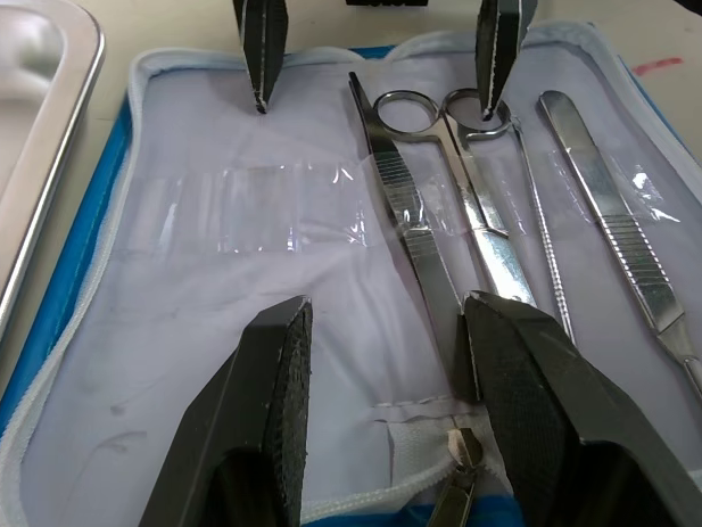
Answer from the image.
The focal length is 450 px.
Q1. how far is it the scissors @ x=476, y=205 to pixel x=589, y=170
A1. I'd say 41 mm.

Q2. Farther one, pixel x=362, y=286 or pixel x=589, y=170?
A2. Pixel x=589, y=170 is further.

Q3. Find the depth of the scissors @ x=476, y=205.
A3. Roughly 137 mm.

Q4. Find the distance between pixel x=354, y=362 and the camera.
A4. Maybe 110 mm.

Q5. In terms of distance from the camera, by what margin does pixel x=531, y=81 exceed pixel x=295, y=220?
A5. Roughly 36 mm.

